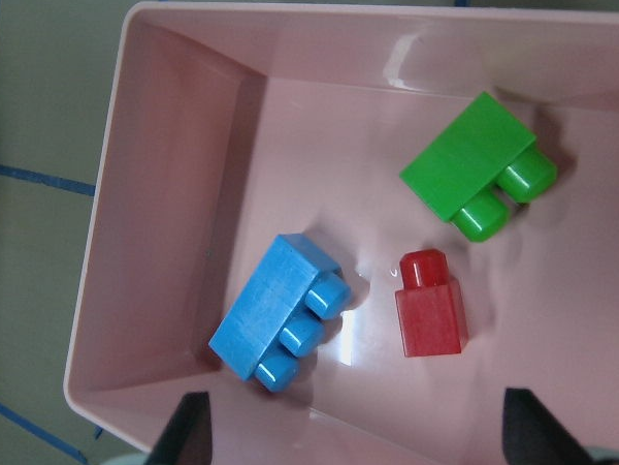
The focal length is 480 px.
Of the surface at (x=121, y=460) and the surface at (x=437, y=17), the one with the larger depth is the surface at (x=121, y=460).
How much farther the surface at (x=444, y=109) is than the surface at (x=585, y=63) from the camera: 8.8 cm.
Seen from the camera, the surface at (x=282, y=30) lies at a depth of 25.0 cm.
